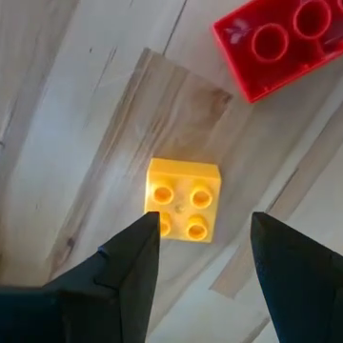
**Question:** the small yellow block at (x=182, y=199) how wide
**Answer:** 3.1 cm

**Question:** From this vantage point, how far off is the small yellow block at (x=182, y=199)?
**Answer:** 13.5 cm

